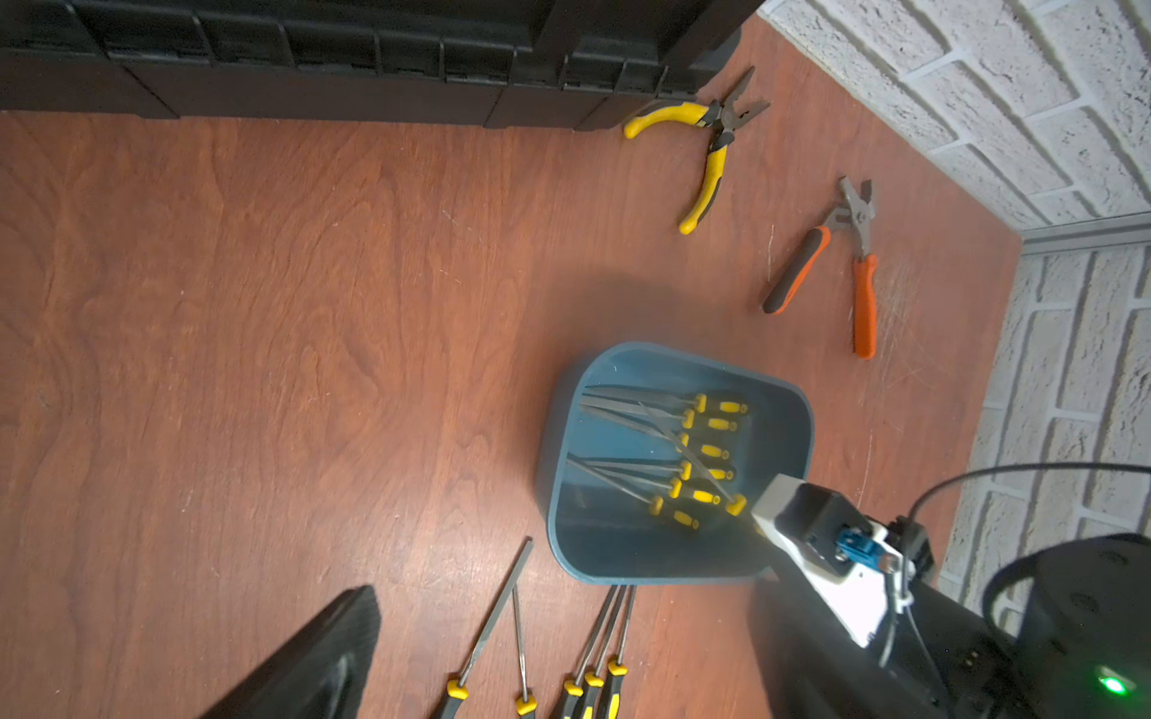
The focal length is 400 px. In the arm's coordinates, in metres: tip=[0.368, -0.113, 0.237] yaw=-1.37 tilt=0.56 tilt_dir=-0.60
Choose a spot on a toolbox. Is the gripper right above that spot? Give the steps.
Toolbox: at (613, 545)
Spot straight below the gripper: (443, 416)
Offset right in the image ~ 0.127 m
Offset up in the image ~ -0.104 m
Image right, in the arm's axes = (cos(yaw), sin(yaw)) = (cos(-1.37), sin(-1.37)) = (0.199, -0.980)
Image up, in the arm's axes = (-sin(yaw), cos(yaw)) = (0.980, 0.199)
Move = offset right * image right + offset up * image up = 0.127 * (0.199, -0.980) + (-0.104) * (0.980, 0.199) = (-0.077, -0.145) m
Goal = tip + move = (0.368, -0.113) + (-0.077, -0.145) = (0.291, -0.258) m
Length of the move = sqrt((-0.077)**2 + (-0.145)**2) = 0.164 m
Lined up (within 0.02 m)? 0.164 >= 0.02, so no
